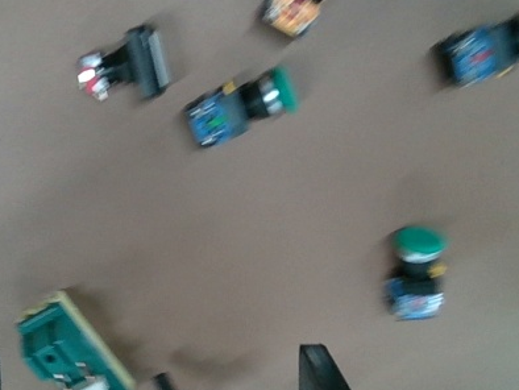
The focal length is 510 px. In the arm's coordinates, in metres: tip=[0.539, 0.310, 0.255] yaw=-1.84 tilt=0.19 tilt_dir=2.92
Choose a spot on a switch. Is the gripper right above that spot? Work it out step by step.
Switch: pixel (69, 353)
Going straight down, the gripper lands at: (163, 145)
Error right in the picture: about -0.079 m
Error up in the picture: about -0.164 m
Picture right, in the arm's axes = (cos(yaw), sin(yaw)) = (cos(-1.84), sin(-1.84)) = (-0.266, -0.964)
Picture up, in the arm's axes = (-sin(yaw), cos(yaw)) = (0.964, -0.266)
Move = error right * picture right + error up * picture up = -0.079 * (-0.266, -0.964) + (-0.164) * (0.964, -0.266) = (-0.137, 0.120) m
New position = tip + move = (0.539, 0.310) + (-0.137, 0.120) = (0.402, 0.430) m
Distance to move = sqrt((-0.137)^2 + 0.120^2) = 0.182 m
Lined up (within 0.02 m)? 0.182 >= 0.02, so no
